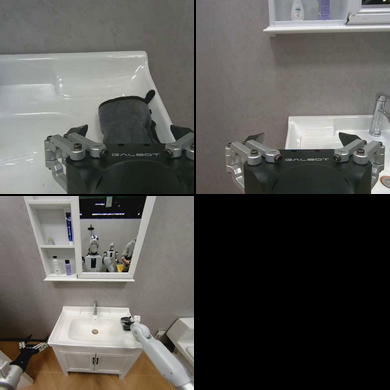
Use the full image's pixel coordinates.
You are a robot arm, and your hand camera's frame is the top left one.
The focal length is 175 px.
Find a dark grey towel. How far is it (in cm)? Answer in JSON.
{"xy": [125, 123], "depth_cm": 27.6}
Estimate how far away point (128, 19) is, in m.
0.39
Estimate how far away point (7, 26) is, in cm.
36.1
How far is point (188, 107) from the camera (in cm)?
62.2
